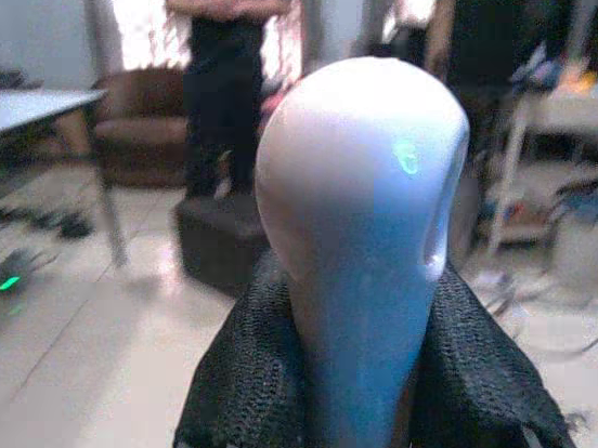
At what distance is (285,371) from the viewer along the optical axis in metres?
0.060

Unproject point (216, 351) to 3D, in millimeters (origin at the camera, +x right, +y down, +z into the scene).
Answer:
(-12, 19, 66)

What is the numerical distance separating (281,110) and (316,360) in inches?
1.44

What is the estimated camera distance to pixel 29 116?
106.0cm

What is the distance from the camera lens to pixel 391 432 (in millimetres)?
69

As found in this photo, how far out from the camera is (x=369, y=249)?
5.6cm

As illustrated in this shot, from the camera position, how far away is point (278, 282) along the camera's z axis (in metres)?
0.068

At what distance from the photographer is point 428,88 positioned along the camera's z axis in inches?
2.45

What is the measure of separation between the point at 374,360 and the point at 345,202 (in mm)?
23

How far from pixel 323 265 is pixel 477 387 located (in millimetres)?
26

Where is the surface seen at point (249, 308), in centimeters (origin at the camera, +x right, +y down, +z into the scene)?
(-0.7, 1.3, 6.7)

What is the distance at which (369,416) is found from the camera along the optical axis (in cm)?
6.6

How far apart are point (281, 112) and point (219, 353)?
0.119 feet

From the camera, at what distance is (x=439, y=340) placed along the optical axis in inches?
2.52

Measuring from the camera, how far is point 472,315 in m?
0.066

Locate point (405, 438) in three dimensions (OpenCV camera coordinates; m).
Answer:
(0.018, 0.036, 0.073)

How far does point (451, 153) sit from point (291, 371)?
0.123ft
